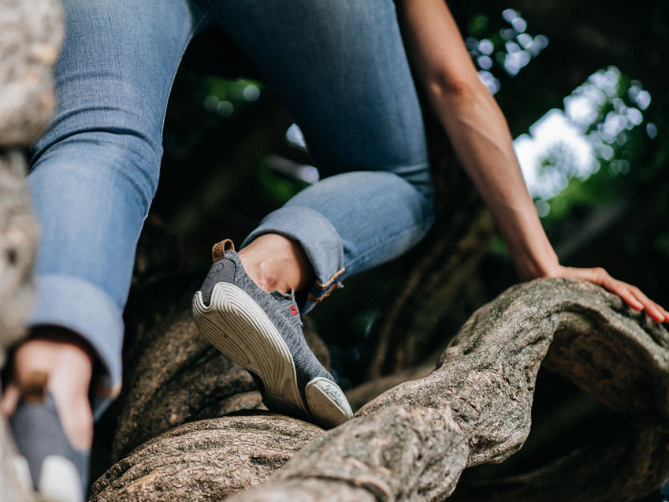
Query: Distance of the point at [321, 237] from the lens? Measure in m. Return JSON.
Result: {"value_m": 1.341}
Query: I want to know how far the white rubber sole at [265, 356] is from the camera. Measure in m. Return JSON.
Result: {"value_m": 1.305}
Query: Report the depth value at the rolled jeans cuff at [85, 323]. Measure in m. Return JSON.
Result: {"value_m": 0.872}
